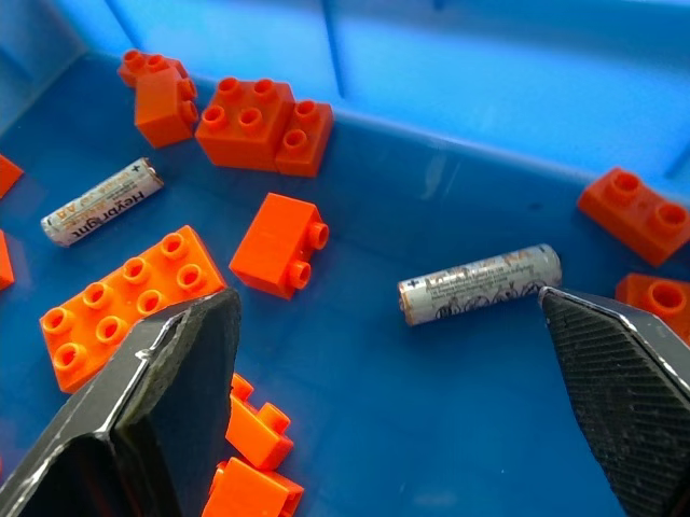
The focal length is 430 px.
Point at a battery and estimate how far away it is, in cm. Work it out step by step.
Location: (481, 283)
Opposite edges: (400, 305), (560, 262)
Span in the image = sqrt((560 - 400)**2 + (305 - 262)**2) = 166 px
Physical span ~ 4.8 cm
Depth = focal length * physical span / span in the image = 430 * 4.8 / 166 = 12.4 cm
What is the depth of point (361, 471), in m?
0.118
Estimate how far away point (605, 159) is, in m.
0.138
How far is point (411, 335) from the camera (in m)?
0.134
